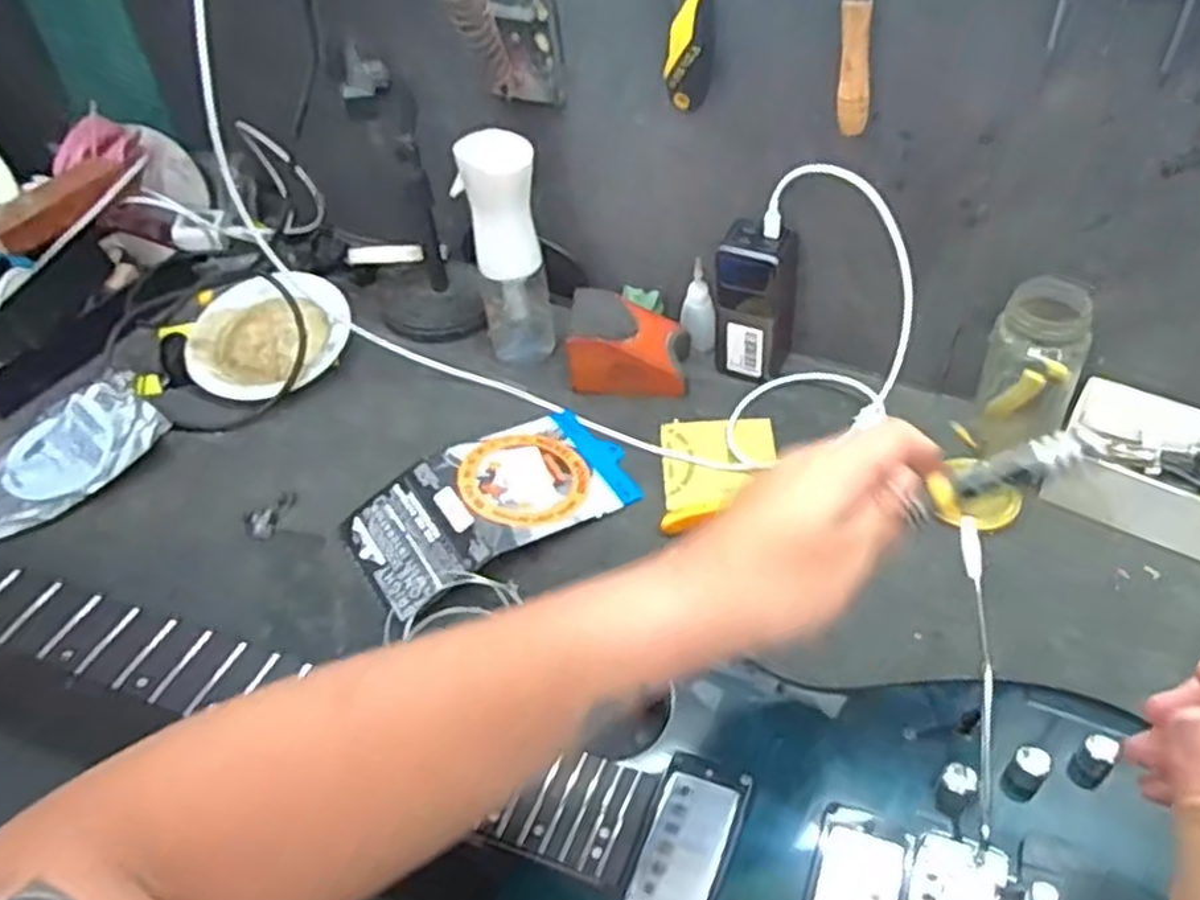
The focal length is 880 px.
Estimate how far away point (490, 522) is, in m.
0.64
